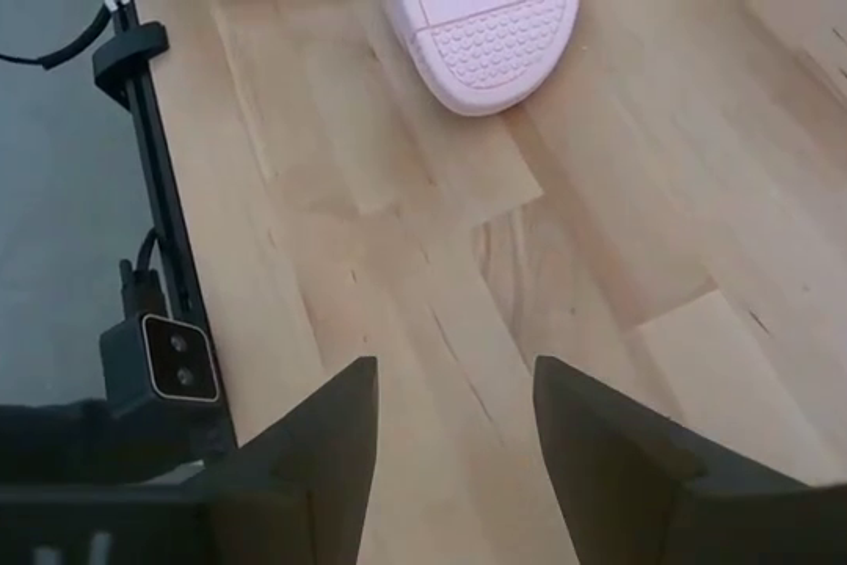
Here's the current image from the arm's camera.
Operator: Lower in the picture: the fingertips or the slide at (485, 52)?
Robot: In the picture, the fingertips appear lower than the slide at (485, 52).
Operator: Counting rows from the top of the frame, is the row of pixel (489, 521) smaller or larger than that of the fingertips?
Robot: The row number is larger for pixel (489, 521).
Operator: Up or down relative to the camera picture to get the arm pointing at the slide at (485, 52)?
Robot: Up.
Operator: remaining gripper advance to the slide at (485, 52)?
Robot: Still 18.3 cm.
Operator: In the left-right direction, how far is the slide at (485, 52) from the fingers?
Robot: Something like 2.2 cm right.
